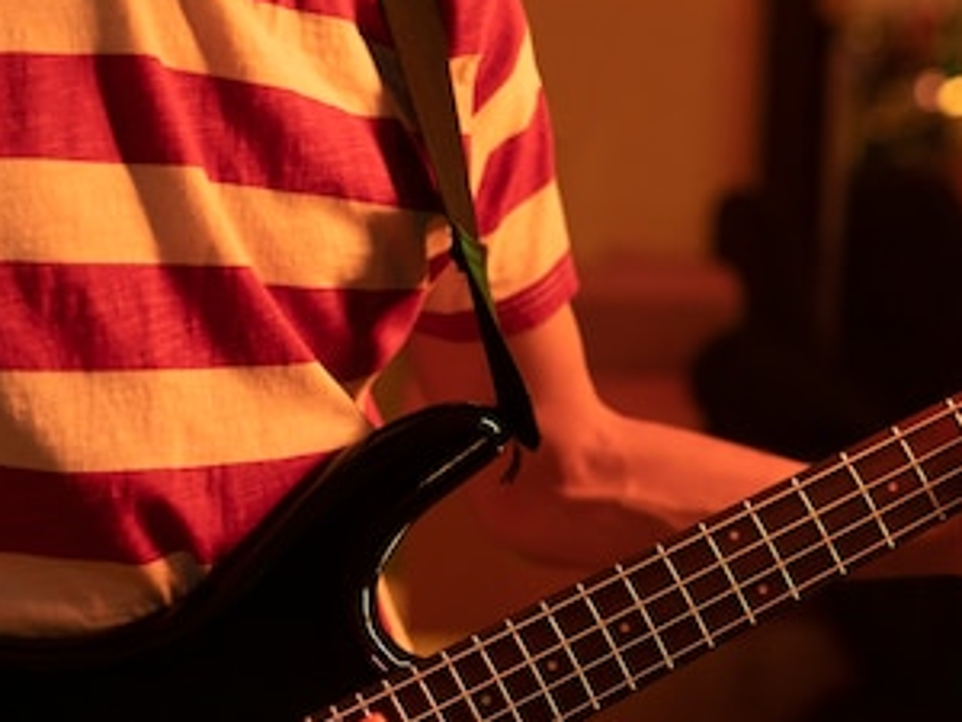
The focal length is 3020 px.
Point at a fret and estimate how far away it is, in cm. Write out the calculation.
Pixel: (585, 653)
Edge pixels: (572, 592), (594, 707)
Span in the image = sqrt((594 - 572)**2 + (707 - 592)**2) = 117 px
Real span ~ 5.3 cm
Distance from the camera = focal length * real span / span in the image = 3020 * 5.3 / 117 = 136.8 cm
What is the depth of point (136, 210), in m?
1.25
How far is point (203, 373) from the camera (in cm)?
127.9
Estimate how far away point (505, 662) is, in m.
1.35
